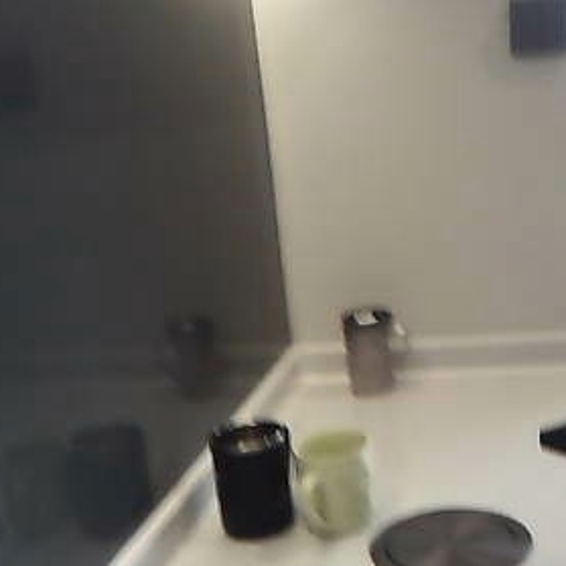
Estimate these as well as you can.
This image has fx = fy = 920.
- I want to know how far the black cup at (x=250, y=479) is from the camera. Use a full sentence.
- The black cup at (x=250, y=479) has a depth from the camera of 99.4 centimetres.
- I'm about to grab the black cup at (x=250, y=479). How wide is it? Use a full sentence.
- The width across the black cup at (x=250, y=479) works out to 8.4 centimetres.
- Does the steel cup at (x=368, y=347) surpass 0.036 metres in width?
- yes
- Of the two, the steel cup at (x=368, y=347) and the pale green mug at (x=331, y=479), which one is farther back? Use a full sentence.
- Depth comparison of the steel cup at (x=368, y=347) and the pale green mug at (x=331, y=479): the farther is the steel cup.
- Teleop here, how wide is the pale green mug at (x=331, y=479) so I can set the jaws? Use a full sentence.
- From the image, the width of the pale green mug at (x=331, y=479) is estimated at 7.8 centimetres.
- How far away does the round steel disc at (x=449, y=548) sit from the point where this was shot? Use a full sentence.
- The z-distance from the camera to the round steel disc at (x=449, y=548) is 93.6 centimetres.
